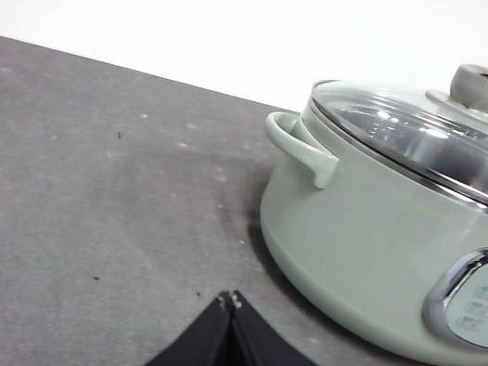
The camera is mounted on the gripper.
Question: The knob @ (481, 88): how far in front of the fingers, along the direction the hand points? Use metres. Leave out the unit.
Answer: 0.195

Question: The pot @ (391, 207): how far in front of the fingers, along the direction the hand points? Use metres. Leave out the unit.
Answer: 0.130

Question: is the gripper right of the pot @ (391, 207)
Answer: No.

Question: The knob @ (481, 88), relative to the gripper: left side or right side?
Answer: right

